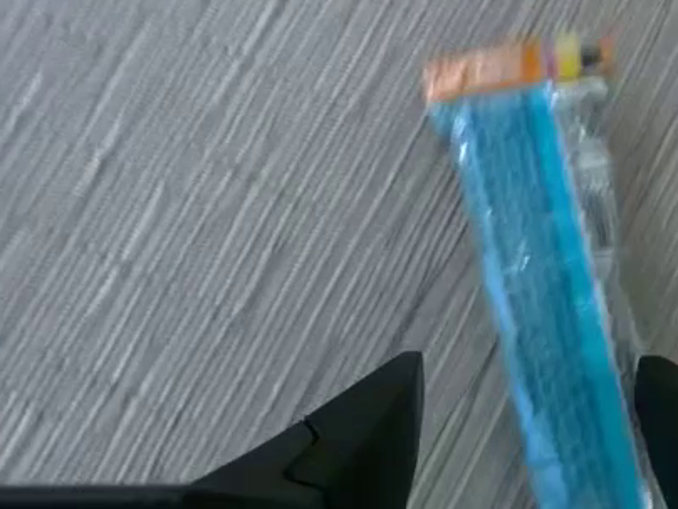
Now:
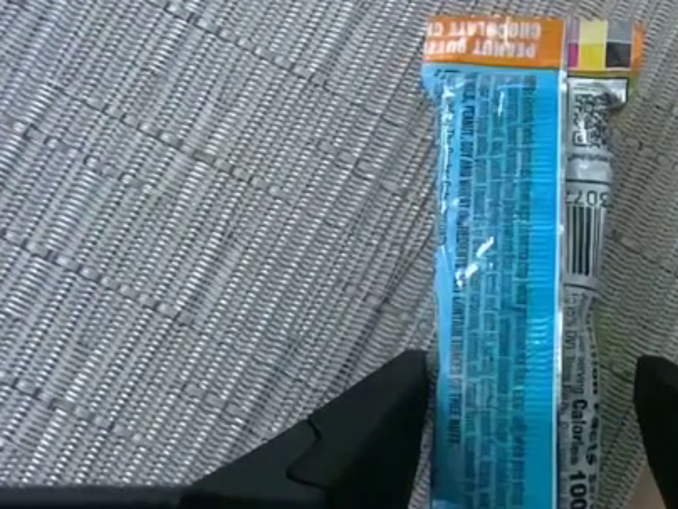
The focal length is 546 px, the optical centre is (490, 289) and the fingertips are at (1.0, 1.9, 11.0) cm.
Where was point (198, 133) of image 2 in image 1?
[252, 160]
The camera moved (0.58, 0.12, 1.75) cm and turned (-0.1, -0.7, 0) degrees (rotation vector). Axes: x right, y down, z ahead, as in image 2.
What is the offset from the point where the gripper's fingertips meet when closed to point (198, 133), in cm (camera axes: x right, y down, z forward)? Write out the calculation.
In image 1: (252, 160)
Lens distortion: small
Without the rotation = (252, 160) rotated by (0.1, 0.7, 0) degrees = (260, 160)
Disparity in x = 260 − 198 = 62 px
Pixels from centre = 260 − 490 = -230 px
Depth = (focal length × move right − pixels from centre × move ahead) ÷ disparity = (546 × 0.58 − (-230) × 1.75) ÷ 62 = (316.68 − (-402.5)) ÷ 62 = 719.18 ÷ 62 = 11.6 cm
Right of the camera = (x − centre x) × depth ÷ focal length = (198 − 490) × 11.6 ÷ 546 = -6.2 cm
Down from the camera = (y − centre y) × depth ÷ focal length = (133 − 289) × 11.6 ÷ 546 = -3.3 cm
Offset = (right, down, depth) − fingertips = (-6.2, -3.3, 11.6) − (1.0, 1.9, 11.0) = (-7.2, -5.2, 0.6) cm
Between the fingers? no
